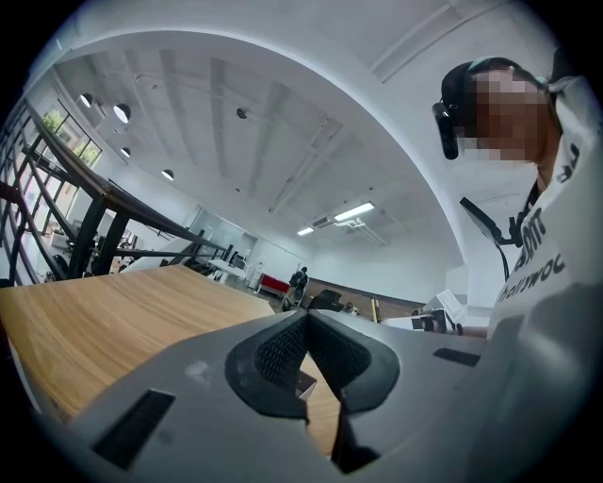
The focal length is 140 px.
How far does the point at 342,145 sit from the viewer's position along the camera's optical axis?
7.836ft

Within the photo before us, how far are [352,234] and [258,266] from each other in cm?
395.7

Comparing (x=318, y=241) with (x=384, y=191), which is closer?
(x=384, y=191)

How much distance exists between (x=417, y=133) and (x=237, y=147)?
4253 millimetres

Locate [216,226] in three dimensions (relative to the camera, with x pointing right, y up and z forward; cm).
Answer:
(-382.9, 59.5, 560.6)

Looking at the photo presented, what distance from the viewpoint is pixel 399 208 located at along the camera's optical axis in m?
2.915

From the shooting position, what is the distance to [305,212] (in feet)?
17.568

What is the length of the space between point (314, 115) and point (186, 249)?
545.1 cm

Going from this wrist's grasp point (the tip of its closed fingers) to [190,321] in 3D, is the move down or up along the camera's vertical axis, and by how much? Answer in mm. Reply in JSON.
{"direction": "down", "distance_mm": 221}

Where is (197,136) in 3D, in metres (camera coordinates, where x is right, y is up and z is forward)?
(-3.448, 3.368, 3.326)

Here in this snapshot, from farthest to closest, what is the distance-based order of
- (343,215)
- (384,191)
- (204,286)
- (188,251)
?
(188,251)
(343,215)
(384,191)
(204,286)

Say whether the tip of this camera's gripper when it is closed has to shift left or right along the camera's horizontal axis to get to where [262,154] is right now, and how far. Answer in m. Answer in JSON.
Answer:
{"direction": "left", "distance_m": 1.147}

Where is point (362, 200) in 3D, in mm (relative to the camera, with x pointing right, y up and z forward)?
(1439, 997, 3324)

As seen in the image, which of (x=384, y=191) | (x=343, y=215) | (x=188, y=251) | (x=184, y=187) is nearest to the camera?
(x=384, y=191)

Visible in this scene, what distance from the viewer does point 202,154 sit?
416.0 cm

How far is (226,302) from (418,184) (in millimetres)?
1752

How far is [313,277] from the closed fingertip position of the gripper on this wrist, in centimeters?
630.8

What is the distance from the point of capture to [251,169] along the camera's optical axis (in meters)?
4.159

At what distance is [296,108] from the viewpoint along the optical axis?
2036mm

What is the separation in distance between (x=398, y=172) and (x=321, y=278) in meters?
5.125

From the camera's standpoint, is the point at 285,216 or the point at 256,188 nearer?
the point at 256,188

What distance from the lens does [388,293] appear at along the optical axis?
3016 millimetres

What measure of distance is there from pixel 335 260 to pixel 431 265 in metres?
3.398

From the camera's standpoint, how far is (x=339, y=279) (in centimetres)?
475.8

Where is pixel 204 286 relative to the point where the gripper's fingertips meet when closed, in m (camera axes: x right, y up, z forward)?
(-0.668, -0.251, 0.701)

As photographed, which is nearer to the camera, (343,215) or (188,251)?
(343,215)

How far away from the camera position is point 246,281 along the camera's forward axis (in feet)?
18.264
